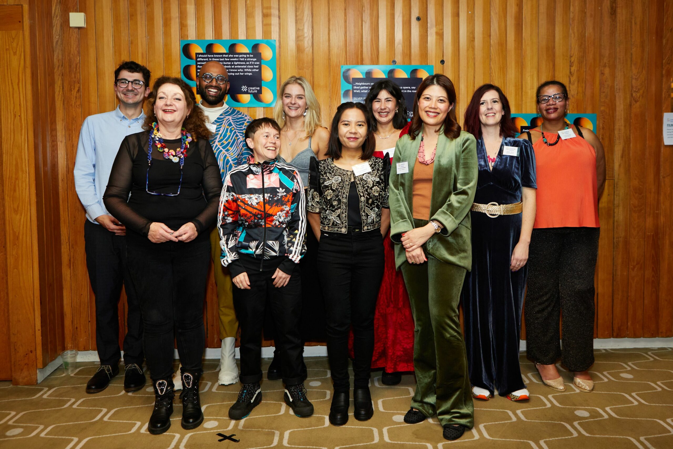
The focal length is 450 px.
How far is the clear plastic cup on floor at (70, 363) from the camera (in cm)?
333.4
